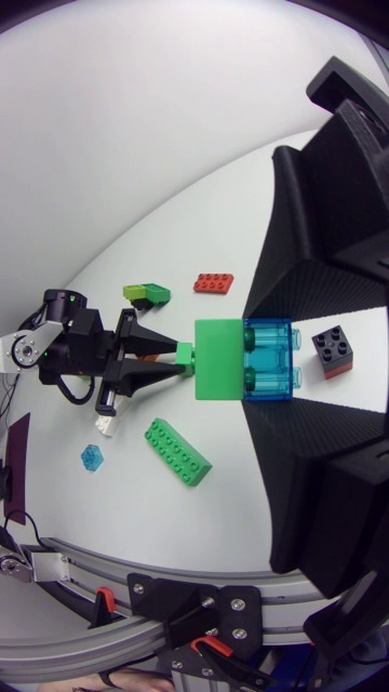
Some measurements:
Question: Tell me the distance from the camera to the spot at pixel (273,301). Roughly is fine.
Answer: Around 66 mm

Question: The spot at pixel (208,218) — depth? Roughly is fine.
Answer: Around 472 mm

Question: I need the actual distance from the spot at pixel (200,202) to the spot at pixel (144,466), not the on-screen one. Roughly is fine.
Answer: Around 584 mm

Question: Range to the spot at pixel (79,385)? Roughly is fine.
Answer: Around 499 mm

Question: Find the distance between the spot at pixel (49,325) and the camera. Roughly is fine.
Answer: Around 306 mm

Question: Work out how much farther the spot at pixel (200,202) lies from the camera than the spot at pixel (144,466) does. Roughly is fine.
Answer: Around 222 mm

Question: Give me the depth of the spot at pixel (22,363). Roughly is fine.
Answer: Around 295 mm

